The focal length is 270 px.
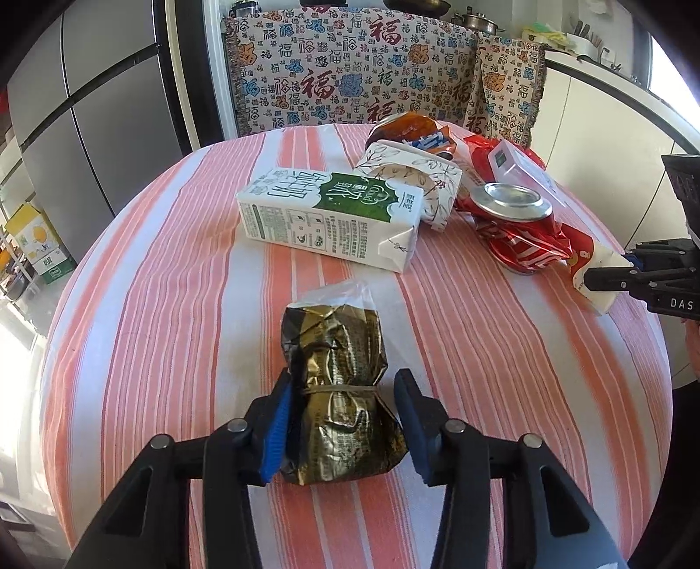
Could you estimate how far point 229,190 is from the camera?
0.23 metres

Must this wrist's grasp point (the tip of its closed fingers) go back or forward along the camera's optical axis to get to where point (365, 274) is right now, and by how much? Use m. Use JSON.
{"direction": "forward", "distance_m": 0.030}

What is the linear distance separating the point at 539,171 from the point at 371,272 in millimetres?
226

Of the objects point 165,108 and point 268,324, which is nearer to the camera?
point 268,324

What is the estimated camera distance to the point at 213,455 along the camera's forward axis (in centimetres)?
5.9

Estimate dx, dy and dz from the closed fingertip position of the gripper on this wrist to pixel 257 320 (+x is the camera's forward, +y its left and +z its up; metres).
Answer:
(0.010, 0.049, 0.025)

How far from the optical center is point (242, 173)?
251 mm

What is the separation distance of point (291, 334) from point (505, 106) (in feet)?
3.62

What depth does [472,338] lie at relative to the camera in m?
0.14

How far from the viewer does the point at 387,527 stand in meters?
0.08

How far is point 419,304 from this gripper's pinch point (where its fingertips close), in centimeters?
5.6

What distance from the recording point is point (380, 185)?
0.516 ft

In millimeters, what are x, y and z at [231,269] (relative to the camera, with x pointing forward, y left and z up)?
(163, 75, 22)

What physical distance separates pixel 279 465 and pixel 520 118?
3.639ft

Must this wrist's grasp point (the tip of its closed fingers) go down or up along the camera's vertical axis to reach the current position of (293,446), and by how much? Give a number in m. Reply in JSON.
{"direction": "down", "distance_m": 0.020}

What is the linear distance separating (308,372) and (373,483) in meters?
0.06

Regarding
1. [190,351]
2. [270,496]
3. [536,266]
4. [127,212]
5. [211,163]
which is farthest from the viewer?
[211,163]

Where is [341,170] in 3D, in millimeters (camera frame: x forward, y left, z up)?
(246, 5, 133)

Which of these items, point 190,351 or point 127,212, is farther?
point 127,212

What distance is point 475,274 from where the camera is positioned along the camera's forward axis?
0.16 m

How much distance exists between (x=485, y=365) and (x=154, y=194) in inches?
14.29

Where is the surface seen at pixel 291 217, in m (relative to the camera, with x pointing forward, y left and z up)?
(0.152, 0.033, 0.051)

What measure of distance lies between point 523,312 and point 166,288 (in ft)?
0.79

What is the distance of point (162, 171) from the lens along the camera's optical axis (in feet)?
2.34

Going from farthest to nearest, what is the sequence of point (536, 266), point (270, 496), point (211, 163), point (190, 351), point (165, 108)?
point (165, 108), point (211, 163), point (536, 266), point (190, 351), point (270, 496)

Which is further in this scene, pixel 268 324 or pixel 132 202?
pixel 132 202

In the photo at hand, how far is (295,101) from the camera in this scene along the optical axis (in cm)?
71.7
